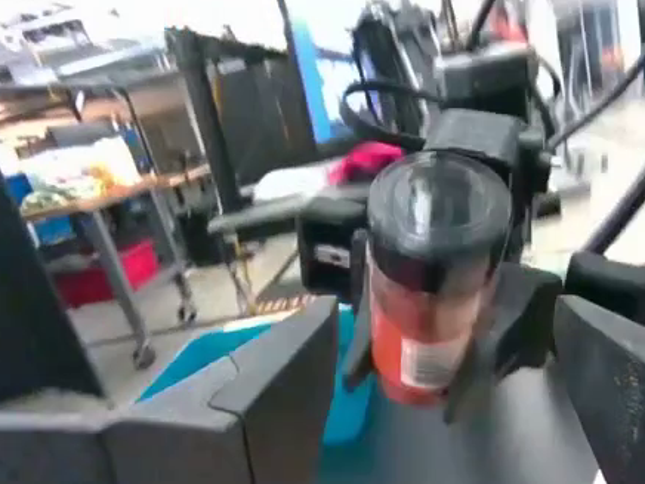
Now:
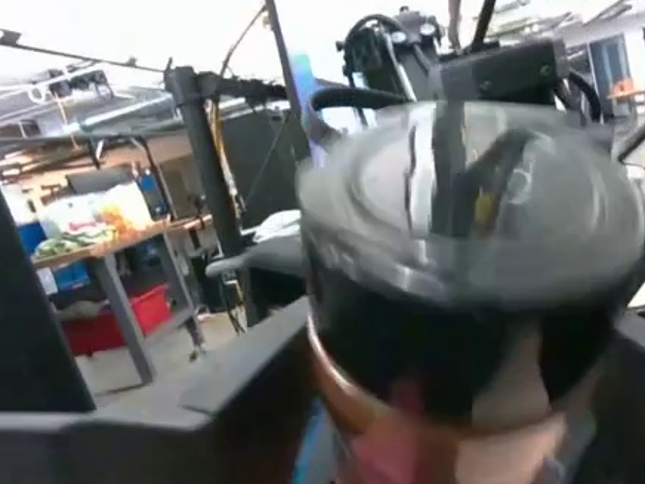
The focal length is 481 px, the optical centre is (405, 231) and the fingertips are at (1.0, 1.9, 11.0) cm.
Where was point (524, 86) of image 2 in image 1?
[505, 87]
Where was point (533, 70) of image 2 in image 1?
[512, 73]
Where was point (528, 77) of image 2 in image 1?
[508, 80]
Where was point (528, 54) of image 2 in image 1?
[510, 60]
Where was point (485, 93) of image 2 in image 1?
[476, 92]
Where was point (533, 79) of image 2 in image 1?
[512, 81]
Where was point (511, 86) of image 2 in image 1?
[495, 87]
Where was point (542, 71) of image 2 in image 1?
[519, 74]
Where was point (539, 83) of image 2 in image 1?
[516, 84]
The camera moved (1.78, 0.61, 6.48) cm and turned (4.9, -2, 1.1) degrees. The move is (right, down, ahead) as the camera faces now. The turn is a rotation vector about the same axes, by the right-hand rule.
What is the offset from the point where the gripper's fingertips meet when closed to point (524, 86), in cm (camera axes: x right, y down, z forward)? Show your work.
Same point in image 1: (505, 87)
Lens distortion: small
With the camera's turn undone = (505, 87) rotated by (-4.9, 2, -1.1) degrees = (518, 128)
Parallax in y = 128 - 86 = 42 px
Pixels from centre = 128 - 231 = -103 px
Depth = (focal length · move down - pixels from centre · move ahead) / parallax = (481 · 0.61 - (-103) · 6.48) / 42 = (293.41 - (-667.44)) / 42 = 960.85 / 42 = 22.9 cm
Right of the camera = (x - centre x) · depth / focal length = (524 - 405) · 22.9 / 481 = 5.7 cm
Down from the camera = (y - centre y) · depth / focal length = (86 - 231) · 22.9 / 481 = -6.9 cm
Offset = (right, down, depth) - fingertips = (5.7, -6.9, 22.9) - (1.0, 1.9, 11.0) = (4.7, -8.8, 11.9) cm
Would the fingertips close on that exact spot? no
